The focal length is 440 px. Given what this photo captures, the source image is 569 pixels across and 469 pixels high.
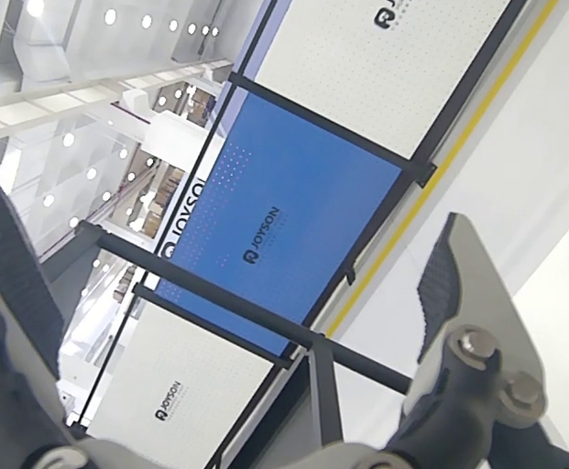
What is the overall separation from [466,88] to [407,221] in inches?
28.21

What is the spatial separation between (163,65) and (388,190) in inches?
434.36

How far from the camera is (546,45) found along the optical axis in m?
1.862

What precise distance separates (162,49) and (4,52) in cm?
445.7

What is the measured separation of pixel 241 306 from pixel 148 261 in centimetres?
15.1

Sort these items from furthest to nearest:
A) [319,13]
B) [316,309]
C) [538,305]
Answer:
[316,309] → [319,13] → [538,305]

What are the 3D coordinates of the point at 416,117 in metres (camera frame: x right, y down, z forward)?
(0.666, -0.596, 2.285)

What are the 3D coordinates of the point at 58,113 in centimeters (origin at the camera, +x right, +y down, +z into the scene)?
(-491.4, -264.3, 880.3)

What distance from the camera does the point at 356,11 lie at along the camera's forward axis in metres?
2.077

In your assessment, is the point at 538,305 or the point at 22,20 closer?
the point at 538,305

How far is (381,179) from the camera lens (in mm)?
2417

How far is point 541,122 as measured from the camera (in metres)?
1.677

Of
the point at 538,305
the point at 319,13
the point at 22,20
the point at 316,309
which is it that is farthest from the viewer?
the point at 22,20

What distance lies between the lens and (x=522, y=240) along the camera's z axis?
149.9 cm

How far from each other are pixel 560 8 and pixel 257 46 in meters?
1.343

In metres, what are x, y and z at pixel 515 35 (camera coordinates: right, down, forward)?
(1.108, -0.959, 2.150)

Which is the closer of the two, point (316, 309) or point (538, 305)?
point (538, 305)

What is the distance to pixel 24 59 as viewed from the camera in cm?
843.2

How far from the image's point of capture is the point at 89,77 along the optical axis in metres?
10.262

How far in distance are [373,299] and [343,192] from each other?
0.578m

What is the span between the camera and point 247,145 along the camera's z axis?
2348mm

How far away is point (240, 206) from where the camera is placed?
8.169ft
